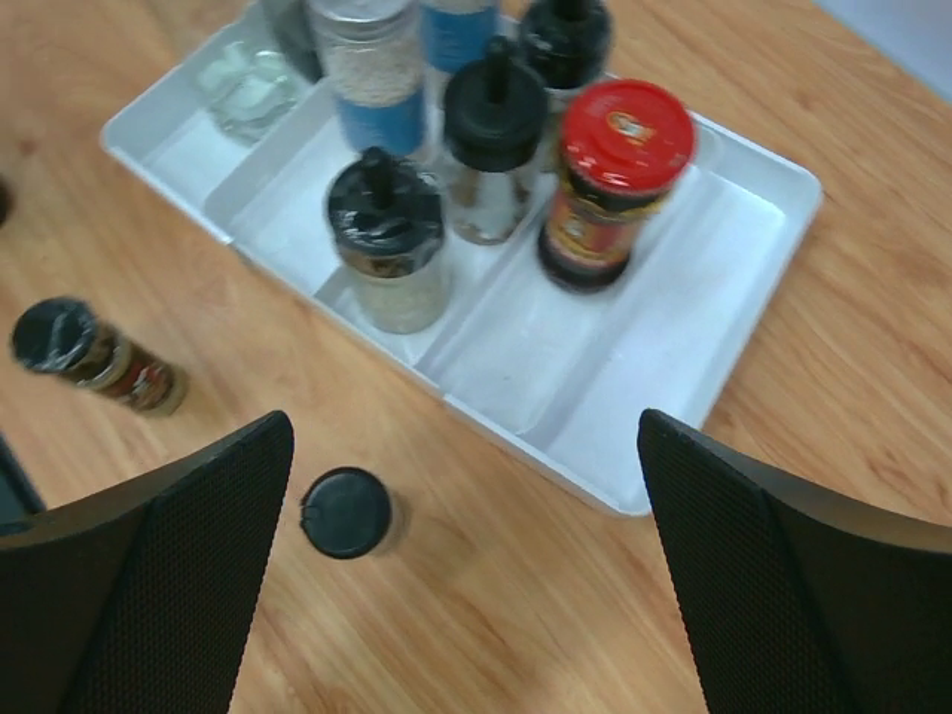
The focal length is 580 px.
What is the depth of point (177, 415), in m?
0.375
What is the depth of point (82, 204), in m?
0.422
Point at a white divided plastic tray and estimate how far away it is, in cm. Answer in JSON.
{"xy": [551, 368], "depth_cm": 38.5}
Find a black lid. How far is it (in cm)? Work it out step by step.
Location: (345, 509)
Opposite edges: (313, 545), (379, 480)
Apparent size = √((379 − 313)² + (545 − 480)²) = 93 px
True size ≈ 4.0 cm
Depth = focal length × true size / apparent size = 580 × 4.0 / 93 = 24.9 cm
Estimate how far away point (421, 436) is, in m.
0.374
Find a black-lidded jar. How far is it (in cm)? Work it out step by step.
Location: (384, 204)
Opposite edges: (340, 255), (443, 224)
Apparent size = √((443 − 340)² + (255 − 224)²) = 108 px
True size ≈ 5.5 cm
Depth = focal length × true size / apparent size = 580 × 5.5 / 108 = 29.5 cm
